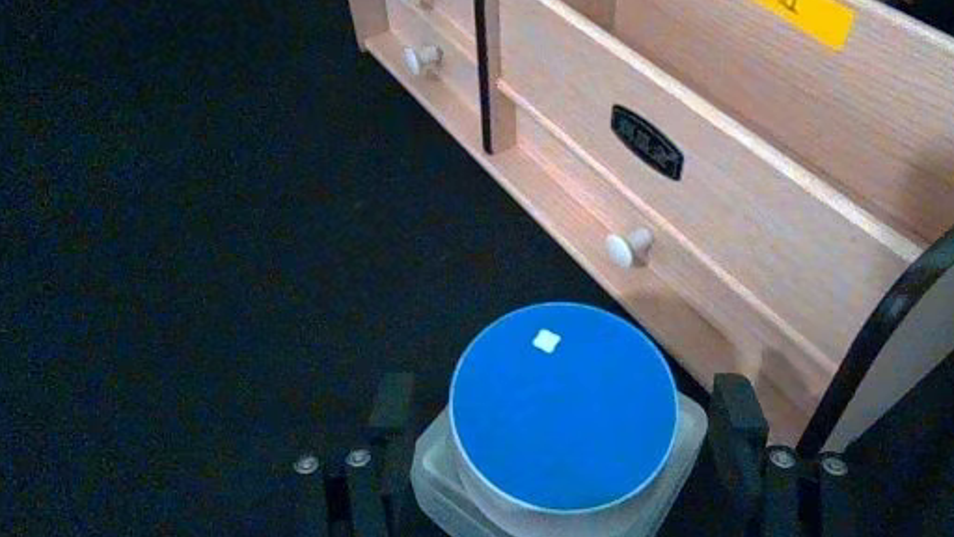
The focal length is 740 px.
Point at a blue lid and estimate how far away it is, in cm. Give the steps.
Location: (561, 411)
Edges: (449, 408), (675, 408)
Apparent size = 675 - 449 = 226 px
Actual size ≈ 5.1 cm
Depth = focal length * actual size / apparent size = 740 * 5.1 / 226 = 16.7 cm
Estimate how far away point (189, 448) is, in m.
0.223
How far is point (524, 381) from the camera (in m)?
0.172
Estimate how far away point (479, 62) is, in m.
0.273
